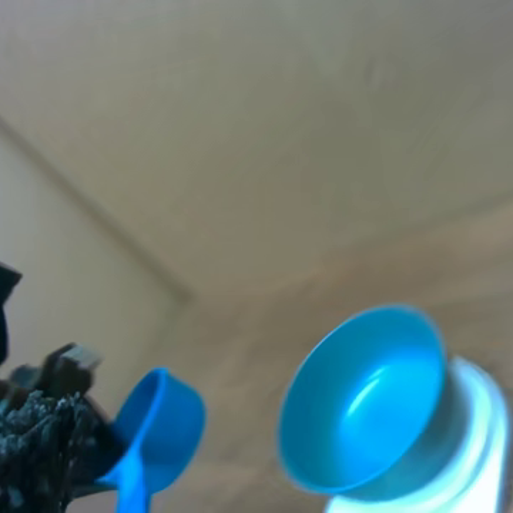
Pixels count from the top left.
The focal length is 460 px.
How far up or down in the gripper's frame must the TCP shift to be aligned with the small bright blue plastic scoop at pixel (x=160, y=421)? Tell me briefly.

The gripper should go 0.164 m down.

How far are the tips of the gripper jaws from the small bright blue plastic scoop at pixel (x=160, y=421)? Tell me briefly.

I'd put it at 0.256 m.

